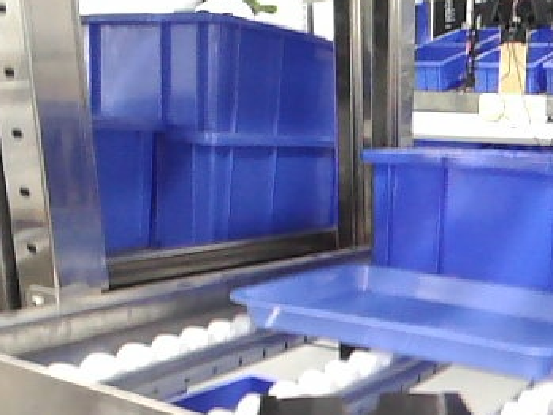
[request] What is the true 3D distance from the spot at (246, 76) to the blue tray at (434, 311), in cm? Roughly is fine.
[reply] about 45 cm
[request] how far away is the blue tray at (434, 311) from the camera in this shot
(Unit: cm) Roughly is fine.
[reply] about 79 cm
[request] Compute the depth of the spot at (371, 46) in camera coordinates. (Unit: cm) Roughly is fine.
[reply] about 117 cm
